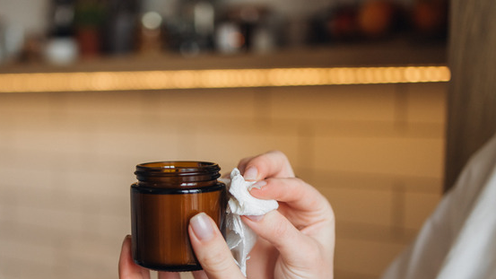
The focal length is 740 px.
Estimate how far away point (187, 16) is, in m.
1.025
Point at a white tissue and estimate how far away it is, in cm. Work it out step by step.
Location: (234, 215)
Edges: (239, 170), (241, 272)
Apparent size = √((241 - 239)² + (272 - 170)²) = 102 px
Actual size ≈ 7.1 cm
Depth = focal length × actual size / apparent size = 740 × 7.1 / 102 = 51.5 cm
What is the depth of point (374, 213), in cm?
101.4
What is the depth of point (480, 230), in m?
0.592
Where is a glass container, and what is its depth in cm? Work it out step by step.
Location: (172, 211)
Edges: (148, 267), (194, 161)
Apparent size = √((194 - 148)² + (267 - 161)²) = 116 px
Actual size ≈ 7.8 cm
Depth = focal length × actual size / apparent size = 740 × 7.8 / 116 = 49.8 cm
